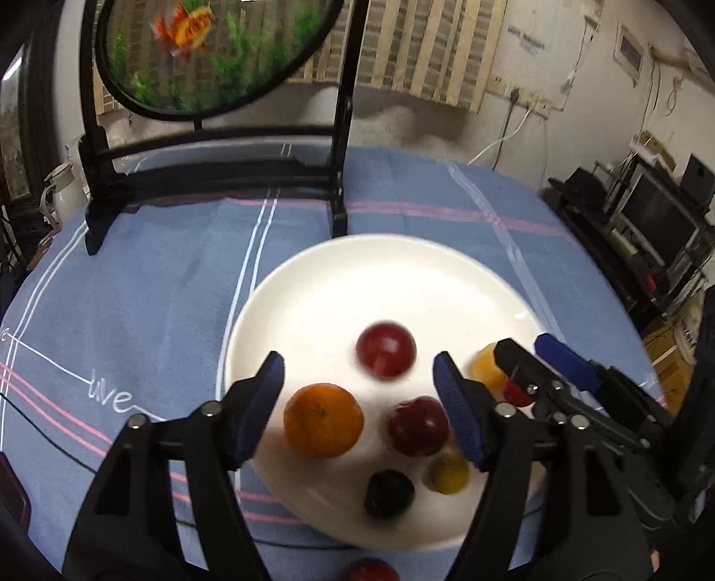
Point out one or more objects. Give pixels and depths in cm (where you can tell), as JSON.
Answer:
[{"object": "blue striped cloth", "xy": [169, 286], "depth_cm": 21.3}, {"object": "dark red plum", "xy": [386, 350], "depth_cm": 17.0}, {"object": "black stand", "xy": [210, 53]}, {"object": "white plate", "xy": [339, 286], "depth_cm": 23.5}, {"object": "small yellow fruit", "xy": [447, 472], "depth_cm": 12.6}]

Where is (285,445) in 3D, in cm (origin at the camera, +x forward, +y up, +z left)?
(13.9, -9.6, 4.3)

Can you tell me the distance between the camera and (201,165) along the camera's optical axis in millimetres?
276

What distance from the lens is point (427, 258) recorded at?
25.7 cm

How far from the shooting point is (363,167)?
1.362ft

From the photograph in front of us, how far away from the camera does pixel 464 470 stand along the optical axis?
0.413 feet

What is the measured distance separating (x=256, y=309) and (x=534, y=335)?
0.23 meters

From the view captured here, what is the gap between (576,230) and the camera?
83.4 centimetres

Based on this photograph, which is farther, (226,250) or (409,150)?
(409,150)

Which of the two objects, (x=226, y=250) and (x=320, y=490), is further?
(x=226, y=250)

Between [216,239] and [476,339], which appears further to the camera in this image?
[216,239]

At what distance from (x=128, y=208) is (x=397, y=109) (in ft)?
2.83

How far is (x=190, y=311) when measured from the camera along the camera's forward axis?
0.20 meters

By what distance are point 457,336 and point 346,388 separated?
10.6 centimetres

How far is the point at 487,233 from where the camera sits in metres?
0.33

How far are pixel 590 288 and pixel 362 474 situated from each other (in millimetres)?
395

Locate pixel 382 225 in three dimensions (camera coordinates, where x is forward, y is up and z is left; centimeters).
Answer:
(31.6, 6.7, -2.9)

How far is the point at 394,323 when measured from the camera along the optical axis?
0.597ft
